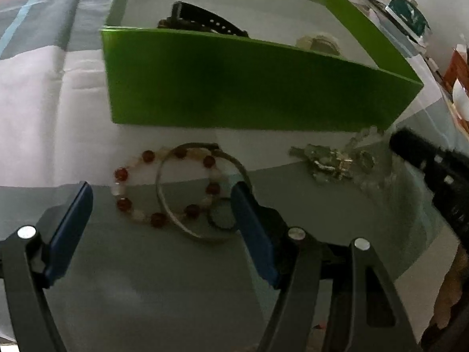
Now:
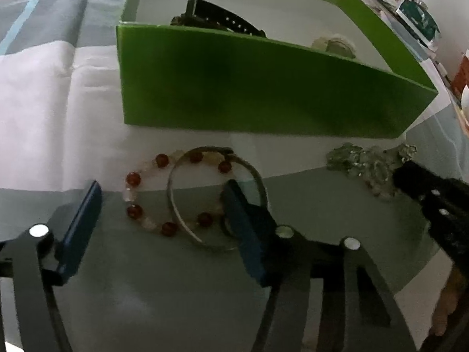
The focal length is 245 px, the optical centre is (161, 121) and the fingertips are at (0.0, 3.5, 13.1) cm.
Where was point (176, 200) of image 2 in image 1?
[165, 193]
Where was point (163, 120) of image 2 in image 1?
[151, 119]
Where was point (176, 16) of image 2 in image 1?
[162, 19]
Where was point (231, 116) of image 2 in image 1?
[217, 114]
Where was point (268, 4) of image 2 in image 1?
[255, 5]
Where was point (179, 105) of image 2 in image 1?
[166, 104]
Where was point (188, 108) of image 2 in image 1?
[173, 106]
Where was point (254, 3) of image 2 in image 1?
[240, 5]
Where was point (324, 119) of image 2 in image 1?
[310, 115]
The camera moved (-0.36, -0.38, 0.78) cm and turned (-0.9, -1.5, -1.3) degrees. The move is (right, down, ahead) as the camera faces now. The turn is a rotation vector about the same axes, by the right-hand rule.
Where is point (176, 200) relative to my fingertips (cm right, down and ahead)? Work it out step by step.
In image 1: (165, 193)
Lens distortion: small
With the camera's turn undone = (165, 193) rotated by (0.9, 1.5, 1.3) degrees = (170, 189)
Shift in y = 189 - 200 = -11 px
Pixels from centre = 189 - 121 = 68 px
Depth = (focal length · move down - pixels from centre · move ahead) / shift = (245 · (-0.38) - 68 · 0.78) / (-11) = (-93.1 - 53.04) / (-11) = -146.14 / (-11) = 13.3 cm
Right of the camera ≈ 0.9 cm
Down from the camera ≈ 4.5 cm
From the fingertips = (right, down, depth) - fingertips = (0.9, 4.5, 13.3) - (0.0, 3.5, 13.1) = (0.9, 1.0, 0.2) cm
Would the fingertips close on that exact spot? maybe
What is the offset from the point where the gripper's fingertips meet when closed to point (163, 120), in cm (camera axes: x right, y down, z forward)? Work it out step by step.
In image 1: (151, 119)
Lens distortion: small
With the camera's turn undone = (151, 119) rotated by (0.9, 1.5, 1.3) degrees = (158, 115)
Shift in x = 158 - 163 = -5 px, too small to triangulate
Estimated depth ≈ 14.9 cm
Right of the camera = (x - centre x) · depth / focal length = (163 - 161) · 14.9 / 245 = 0.1 cm
Down from the camera = (y - centre y) · depth / focal length = (120 - 121) · 14.9 / 245 = -0.1 cm
From the fingertips = (right, down, depth) - fingertips = (0.1, -0.1, 14.9) - (0.0, 3.5, 13.1) = (0.1, -3.6, 1.8) cm
Would the fingertips close on that exact spot? no
